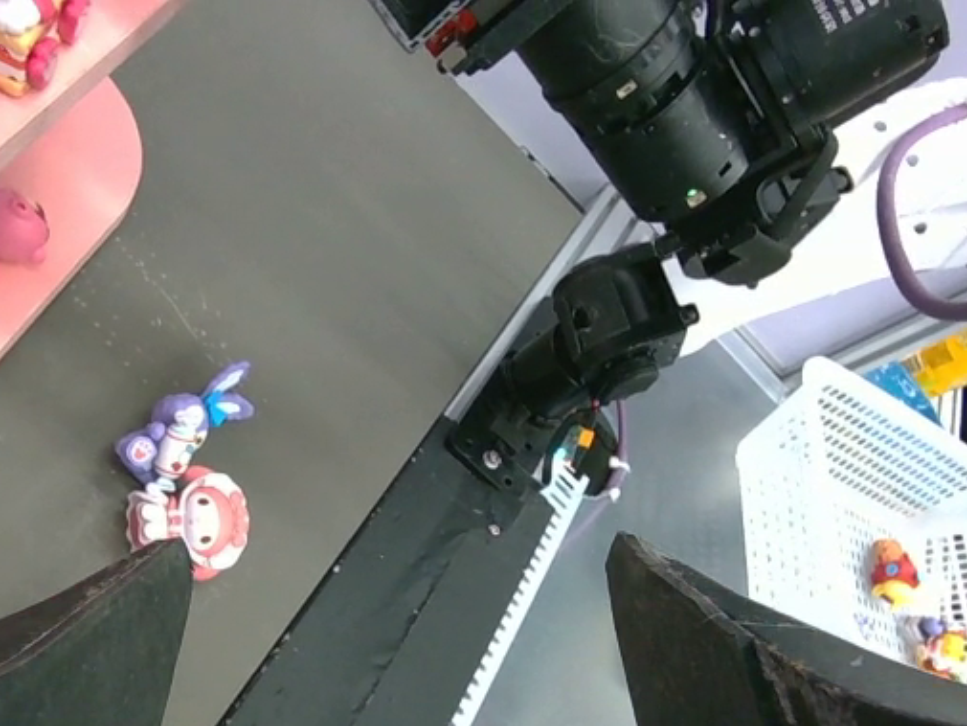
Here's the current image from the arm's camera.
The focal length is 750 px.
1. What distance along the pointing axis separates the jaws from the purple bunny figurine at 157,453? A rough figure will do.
Estimated 7 in.
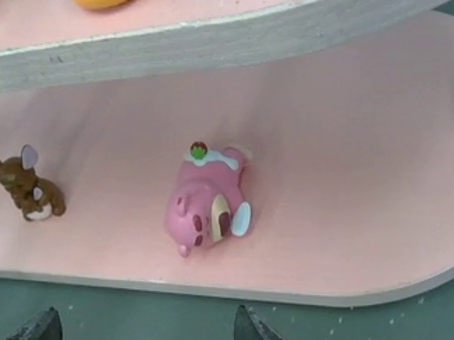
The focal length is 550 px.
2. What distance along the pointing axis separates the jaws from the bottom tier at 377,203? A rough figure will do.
Estimated 4 in.
